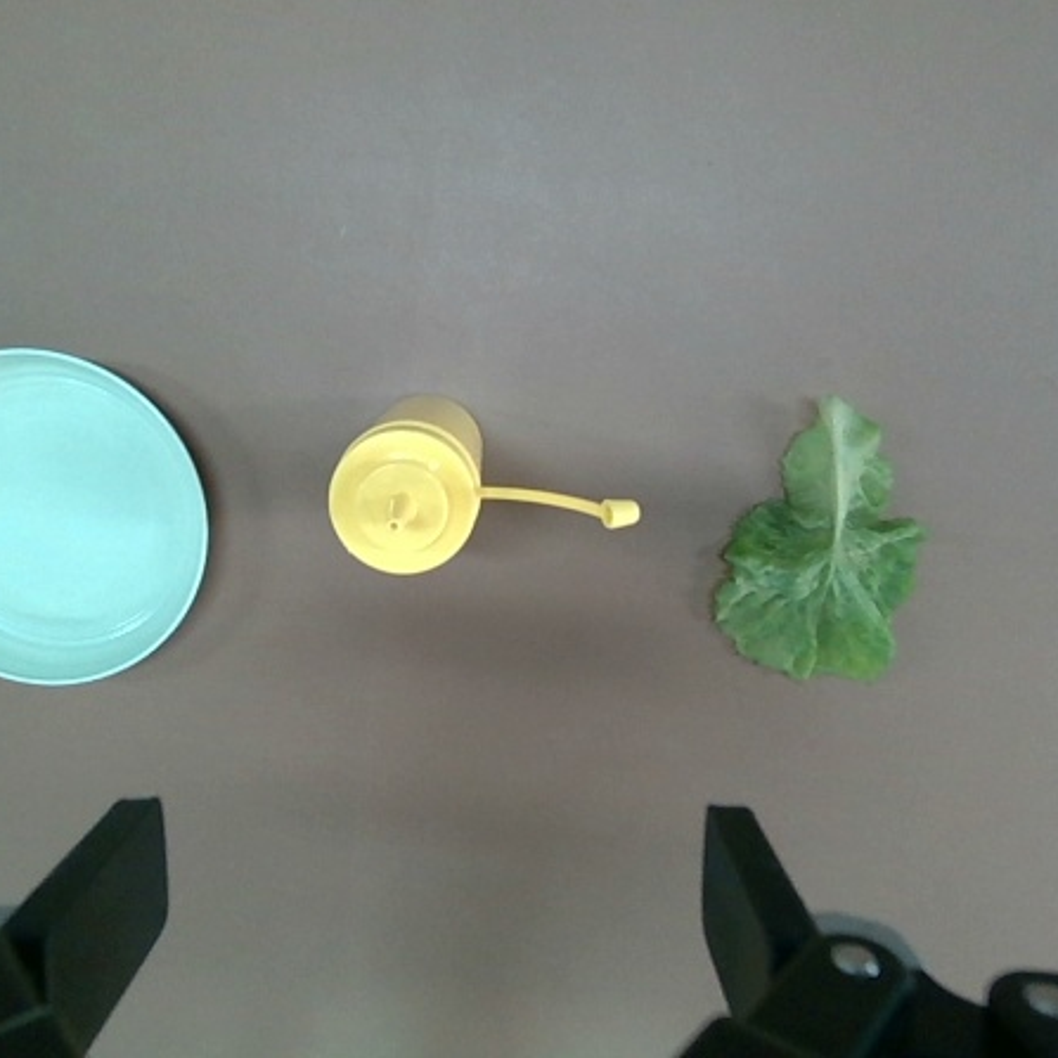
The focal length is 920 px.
The mint-green plate at x=36, y=514, when compared with the leaf at x=820, y=547 in the photo, sits on the left.
toward the bottle at x=410, y=484, the camera-relative depth direction for the mint-green plate at x=36, y=514: closer
To reach the bottle at x=410, y=484, the leaf at x=820, y=547 would have to move horizontally in the image, toward the left.
